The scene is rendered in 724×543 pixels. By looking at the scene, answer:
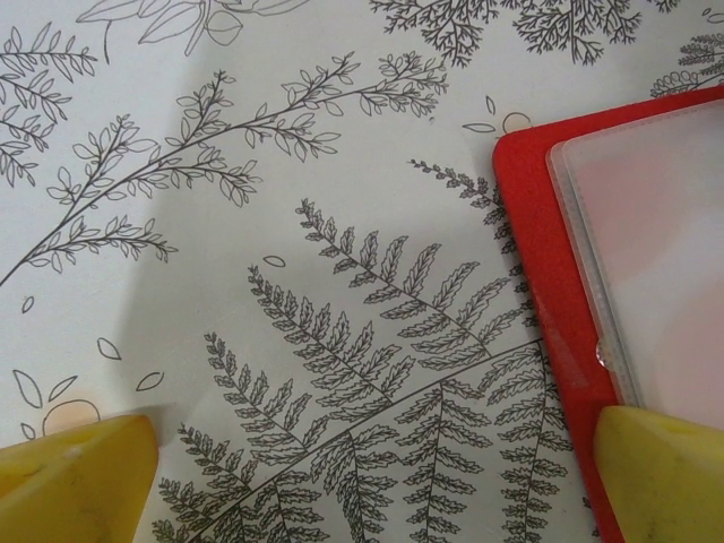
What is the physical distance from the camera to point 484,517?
9.6 cm

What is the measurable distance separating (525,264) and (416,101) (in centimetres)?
4.8

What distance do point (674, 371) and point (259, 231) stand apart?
0.098m

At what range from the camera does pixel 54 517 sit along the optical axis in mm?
67

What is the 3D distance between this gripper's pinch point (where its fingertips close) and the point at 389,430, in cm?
0.6

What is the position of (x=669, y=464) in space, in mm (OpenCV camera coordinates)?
(50, 31, 71)

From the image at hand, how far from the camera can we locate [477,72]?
0.364 feet

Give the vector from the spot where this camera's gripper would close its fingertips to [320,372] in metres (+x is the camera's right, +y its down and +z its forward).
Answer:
(-0.012, -0.012, 0.006)

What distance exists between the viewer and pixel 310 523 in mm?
95

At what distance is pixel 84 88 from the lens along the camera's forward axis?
10.9 cm

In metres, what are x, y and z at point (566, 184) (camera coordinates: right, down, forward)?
(0.046, -0.020, 0.100)

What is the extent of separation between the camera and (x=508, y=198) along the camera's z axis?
101 millimetres

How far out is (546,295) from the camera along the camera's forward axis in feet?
0.321

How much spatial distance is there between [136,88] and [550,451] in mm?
132

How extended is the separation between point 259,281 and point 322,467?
4.4cm

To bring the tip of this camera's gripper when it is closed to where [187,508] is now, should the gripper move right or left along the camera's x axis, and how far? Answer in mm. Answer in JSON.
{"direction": "left", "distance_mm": 41}

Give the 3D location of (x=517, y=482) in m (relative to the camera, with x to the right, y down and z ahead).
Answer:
(0.034, 0.047, 0.097)

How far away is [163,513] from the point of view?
0.095m

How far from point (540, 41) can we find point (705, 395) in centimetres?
9.3

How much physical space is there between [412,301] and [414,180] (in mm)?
29

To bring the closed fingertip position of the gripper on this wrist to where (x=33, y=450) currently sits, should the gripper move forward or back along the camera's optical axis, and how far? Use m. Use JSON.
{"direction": "back", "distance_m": 0.018}

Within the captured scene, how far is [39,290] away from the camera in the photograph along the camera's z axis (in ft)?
0.335
